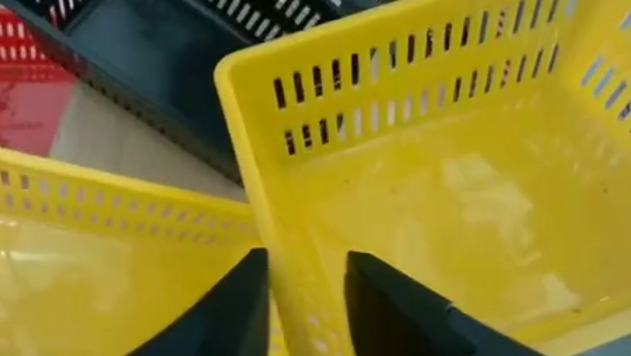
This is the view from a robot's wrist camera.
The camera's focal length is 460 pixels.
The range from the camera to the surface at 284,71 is 158 millimeters.
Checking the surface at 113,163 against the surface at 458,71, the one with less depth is the surface at 458,71.
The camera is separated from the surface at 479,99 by 198 millimeters.
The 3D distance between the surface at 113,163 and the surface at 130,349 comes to 92 millimeters.
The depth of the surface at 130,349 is 201 millimeters.
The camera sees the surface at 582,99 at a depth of 195 millimeters.
